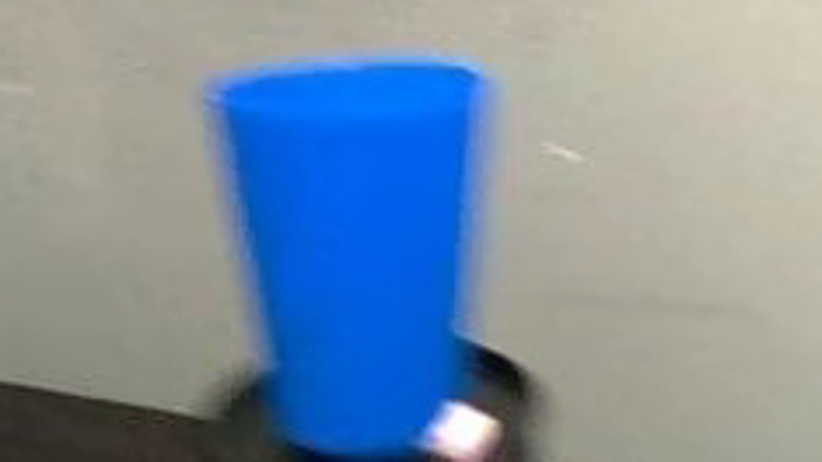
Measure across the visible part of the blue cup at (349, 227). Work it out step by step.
Real size ≈ 9.8 cm
Edge pixels: (349, 64), (349, 460)
Size in pixels = 460 − 64 = 396 px
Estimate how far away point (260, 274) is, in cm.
30.9
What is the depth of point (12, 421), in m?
0.59
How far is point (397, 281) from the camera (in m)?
0.30
